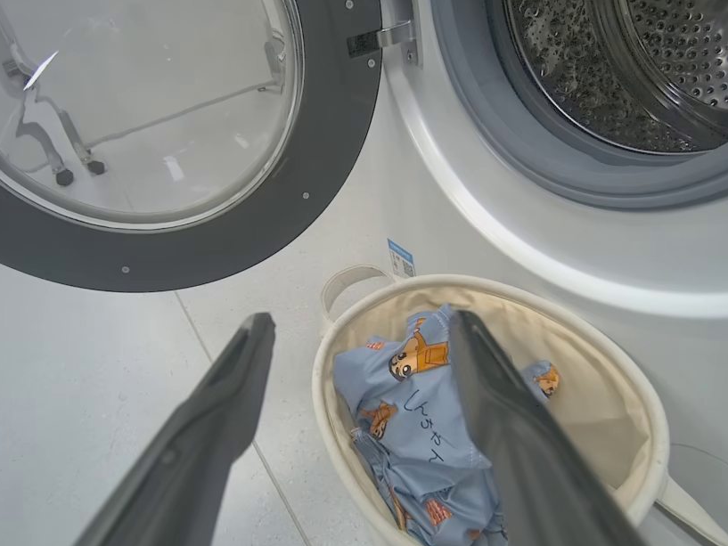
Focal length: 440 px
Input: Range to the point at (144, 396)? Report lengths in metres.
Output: Estimated at 0.743m.
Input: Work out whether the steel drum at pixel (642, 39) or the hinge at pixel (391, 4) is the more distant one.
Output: The steel drum is further.
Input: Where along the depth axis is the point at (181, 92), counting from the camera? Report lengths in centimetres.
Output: Depth: 39.9cm.
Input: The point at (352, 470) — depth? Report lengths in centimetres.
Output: Looks like 33.3cm.
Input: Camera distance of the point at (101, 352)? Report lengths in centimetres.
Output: That's 86.4cm.
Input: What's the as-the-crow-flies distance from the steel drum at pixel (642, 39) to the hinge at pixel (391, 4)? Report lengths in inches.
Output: Straight line: 13.8in.
